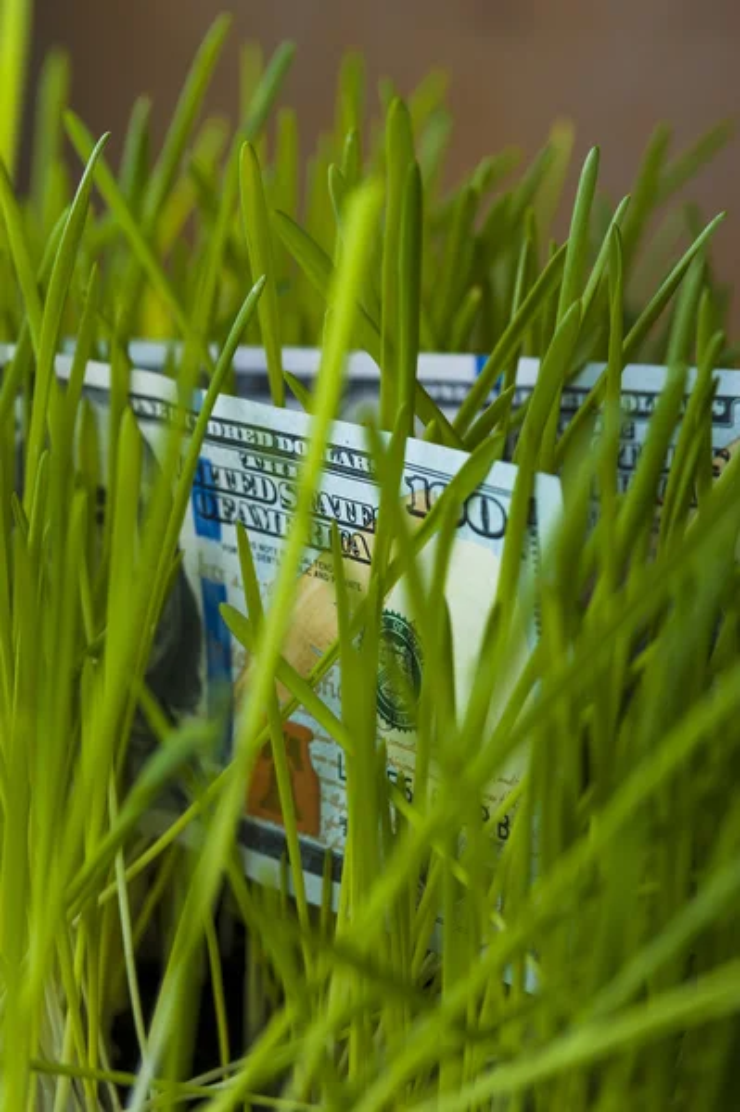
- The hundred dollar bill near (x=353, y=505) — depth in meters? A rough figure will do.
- The camera is 0.24 m from the hundred dollar bill near (x=353, y=505).
